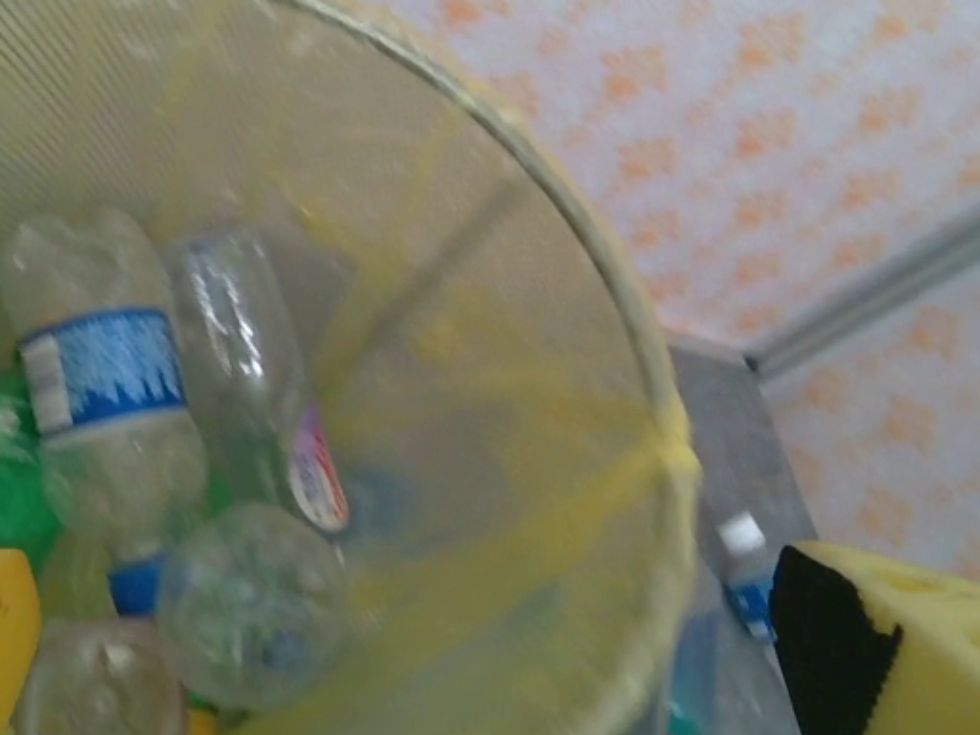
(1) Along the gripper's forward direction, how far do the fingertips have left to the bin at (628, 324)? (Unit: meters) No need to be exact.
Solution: 0.16m
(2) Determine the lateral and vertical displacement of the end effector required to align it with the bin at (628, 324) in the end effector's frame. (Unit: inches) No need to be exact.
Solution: 3in to the right and 2in down
